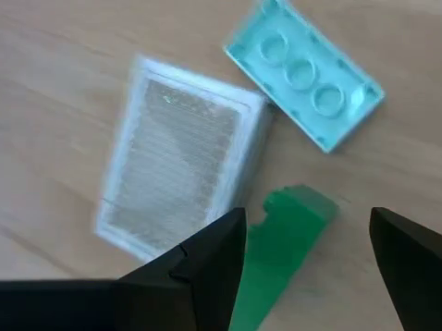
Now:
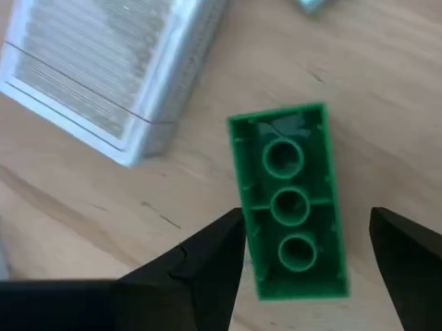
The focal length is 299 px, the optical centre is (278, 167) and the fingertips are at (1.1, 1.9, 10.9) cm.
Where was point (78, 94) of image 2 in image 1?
[157, 234]
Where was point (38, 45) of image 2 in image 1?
[126, 200]
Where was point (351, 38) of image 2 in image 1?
[366, 165]
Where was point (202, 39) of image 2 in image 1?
[250, 172]
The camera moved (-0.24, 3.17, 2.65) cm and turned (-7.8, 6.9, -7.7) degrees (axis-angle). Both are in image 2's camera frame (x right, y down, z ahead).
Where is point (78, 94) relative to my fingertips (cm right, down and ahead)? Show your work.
Same point in image 1: (157, 234)
Lens distortion: small
Without the rotation = (157, 234) rotated by (7.8, -6.9, 7.7) degrees = (110, 175)
Shift in y = 175 − 94 = 81 px
Pixels from centre = 175 − 167 = 8 px
Depth = (focal length × move down − pixels from centre × move ahead) ÷ shift = (299 × 3.17 − 8 × 2.65) ÷ 81 = (947.83 − 21.2) ÷ 81 = 926.63 ÷ 81 = 11.4 cm
Right of the camera = (x − centre x) × depth ÷ focal length = (78 − 278) × 11.4 ÷ 299 = -7.6 cm
Down from the camera = (y − centre y) × depth ÷ focal length = (94 − 167) × 11.4 ÷ 299 = -2.8 cm
Offset = (right, down, depth) − fingertips = (-7.6, -2.8, 11.4) − (1.1, 1.9, 10.9) = (-8.7, -4.7, 0.5) cm
Between the fingers? no
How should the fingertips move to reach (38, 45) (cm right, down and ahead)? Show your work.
Same point in image 1: (126, 200)
Lens distortion: small
Without the rotation = (126, 200) rotated by (7.8, -6.9, 7.7) degrees = (77, 135)
Shift in y = 135 − 45 = 90 px
Pixels from centre = 135 − 167 = -32 px
Depth = (focal length × move down − pixels from centre × move ahead) ÷ shift = (299 × 3.17 − (-32) × 2.65) ÷ 90 = (947.83 − (-84.8)) ÷ 90 = 1032.63 ÷ 90 = 11.5 cm
Right of the camera ≈ -9.4 cm
Down from the camera ≈ -4.7 cm
Offset = (right, down, depth) − fingertips = (-9.4, -4.7, 11.5) − (1.1, 1.9, 10.9) = (-10.5, -6.6, 0.6) cm
Between the fingers? no
